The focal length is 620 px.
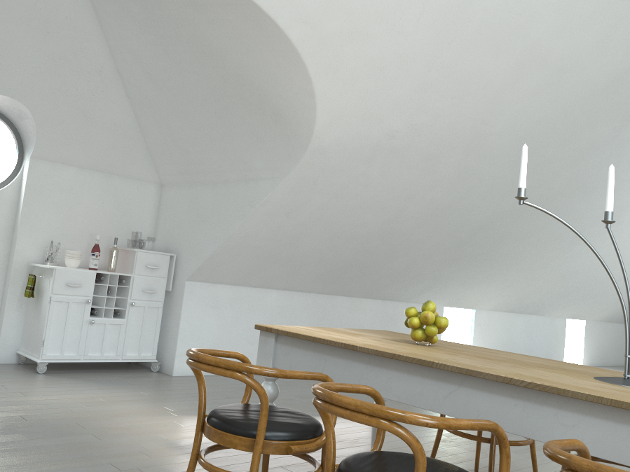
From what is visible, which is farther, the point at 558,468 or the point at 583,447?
the point at 558,468

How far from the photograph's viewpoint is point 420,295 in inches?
330

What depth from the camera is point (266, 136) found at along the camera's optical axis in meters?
5.07

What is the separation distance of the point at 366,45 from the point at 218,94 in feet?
4.45

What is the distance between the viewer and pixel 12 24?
4.63 meters

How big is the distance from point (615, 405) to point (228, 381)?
459 centimetres

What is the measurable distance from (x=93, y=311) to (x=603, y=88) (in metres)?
5.05

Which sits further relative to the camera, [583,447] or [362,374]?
[362,374]

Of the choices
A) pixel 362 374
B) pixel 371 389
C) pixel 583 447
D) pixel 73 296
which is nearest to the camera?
pixel 583 447

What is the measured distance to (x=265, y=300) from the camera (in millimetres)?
6709

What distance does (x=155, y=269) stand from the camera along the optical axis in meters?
6.00

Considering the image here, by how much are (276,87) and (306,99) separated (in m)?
0.24

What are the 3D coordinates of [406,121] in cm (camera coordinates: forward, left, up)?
(504, -75, 93)

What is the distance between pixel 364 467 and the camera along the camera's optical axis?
6.36ft

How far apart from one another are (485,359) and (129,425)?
2432 millimetres

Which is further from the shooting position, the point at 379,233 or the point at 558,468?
the point at 379,233

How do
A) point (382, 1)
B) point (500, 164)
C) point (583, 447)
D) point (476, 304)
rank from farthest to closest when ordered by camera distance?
point (476, 304)
point (500, 164)
point (382, 1)
point (583, 447)

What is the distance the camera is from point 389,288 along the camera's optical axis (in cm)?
784

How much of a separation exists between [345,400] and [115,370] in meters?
4.67

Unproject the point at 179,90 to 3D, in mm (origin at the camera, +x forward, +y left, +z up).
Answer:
(5107, 1124, 1209)

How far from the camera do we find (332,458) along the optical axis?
1.98 meters

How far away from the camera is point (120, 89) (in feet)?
17.9

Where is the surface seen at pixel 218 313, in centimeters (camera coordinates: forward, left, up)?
(629, 97, -78)
